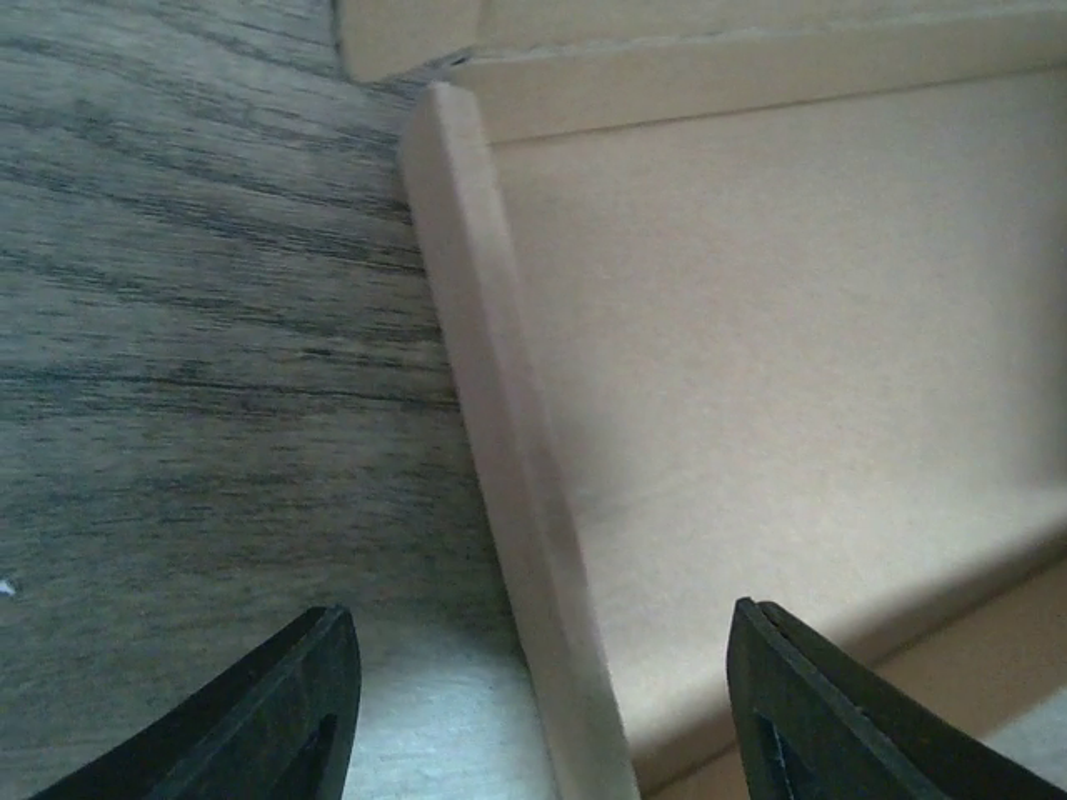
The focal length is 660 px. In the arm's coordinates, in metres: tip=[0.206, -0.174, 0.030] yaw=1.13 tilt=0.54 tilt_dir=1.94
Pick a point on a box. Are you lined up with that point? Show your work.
Box: pixel (742, 242)
Where the gripper would land: (519, 619)
Gap right in the picture ≈ 0.059 m
Gap up in the picture ≈ 0.067 m
Picture right, in the arm's axes = (cos(yaw), sin(yaw)) = (cos(1.13), sin(1.13)) = (0.427, 0.904)
Picture up, in the arm's axes = (-sin(yaw), cos(yaw)) = (-0.904, 0.427)
Move = gap right × picture right + gap up × picture up = 0.059 × (0.427, 0.904) + 0.067 × (-0.904, 0.427) = (-0.035, 0.082) m
Target = tip + move = (0.206, -0.174) + (-0.035, 0.082) = (0.171, -0.092) m
Distance to move = √((-0.035)² + 0.082²) = 0.089 m
Lined up (within 0.02 m)? 0.089 ≥ 0.02, so no
